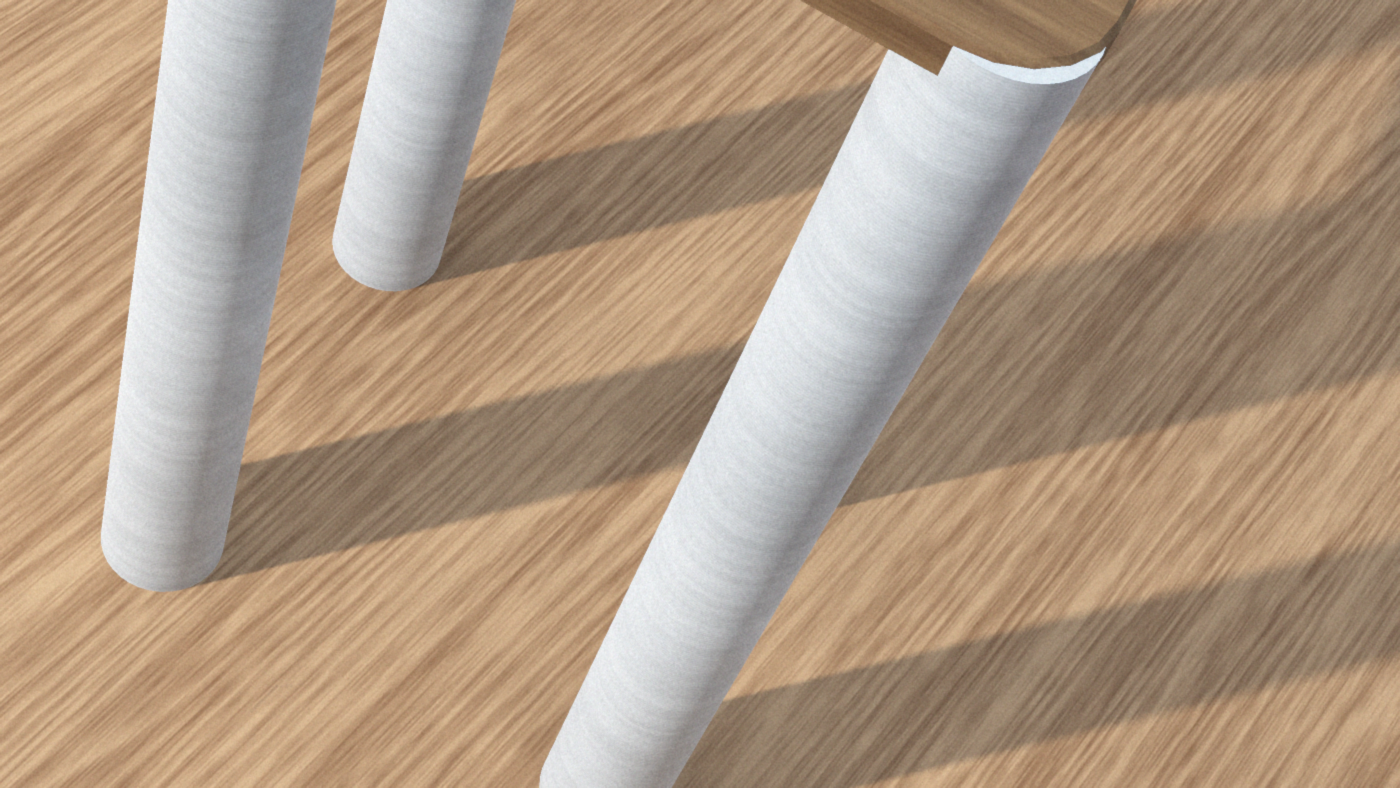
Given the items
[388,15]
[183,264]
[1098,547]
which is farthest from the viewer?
[1098,547]

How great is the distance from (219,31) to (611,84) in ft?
0.851

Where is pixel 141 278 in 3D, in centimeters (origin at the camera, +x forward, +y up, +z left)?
(44.7, 2.1, 10.0)

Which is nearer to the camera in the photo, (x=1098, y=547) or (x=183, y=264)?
(x=183, y=264)

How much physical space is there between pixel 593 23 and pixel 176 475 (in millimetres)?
208

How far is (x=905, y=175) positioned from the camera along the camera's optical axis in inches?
13.46

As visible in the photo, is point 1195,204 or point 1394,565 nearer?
point 1394,565

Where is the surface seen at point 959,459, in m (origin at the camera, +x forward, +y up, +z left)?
(0.600, -0.016, -0.062)

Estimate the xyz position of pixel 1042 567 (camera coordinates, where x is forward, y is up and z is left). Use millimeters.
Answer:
(589, -41, -81)

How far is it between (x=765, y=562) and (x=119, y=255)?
0.701ft

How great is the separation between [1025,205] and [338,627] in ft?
0.734

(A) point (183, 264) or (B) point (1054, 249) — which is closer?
(A) point (183, 264)

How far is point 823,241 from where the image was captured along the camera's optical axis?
0.363 m

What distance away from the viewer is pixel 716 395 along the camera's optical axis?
59.2 cm

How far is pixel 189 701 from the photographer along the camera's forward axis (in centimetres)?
51.4

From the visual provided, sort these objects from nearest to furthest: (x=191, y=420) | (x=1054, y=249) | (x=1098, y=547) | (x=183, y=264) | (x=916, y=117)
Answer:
(x=916, y=117) < (x=183, y=264) < (x=191, y=420) < (x=1098, y=547) < (x=1054, y=249)

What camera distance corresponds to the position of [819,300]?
369 millimetres

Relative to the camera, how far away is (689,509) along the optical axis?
0.425m

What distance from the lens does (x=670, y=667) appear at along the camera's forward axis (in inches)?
17.97

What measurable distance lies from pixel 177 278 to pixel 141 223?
0.039ft

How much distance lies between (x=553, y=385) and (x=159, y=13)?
0.138 m

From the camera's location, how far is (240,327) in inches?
17.76

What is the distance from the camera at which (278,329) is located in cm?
57.0
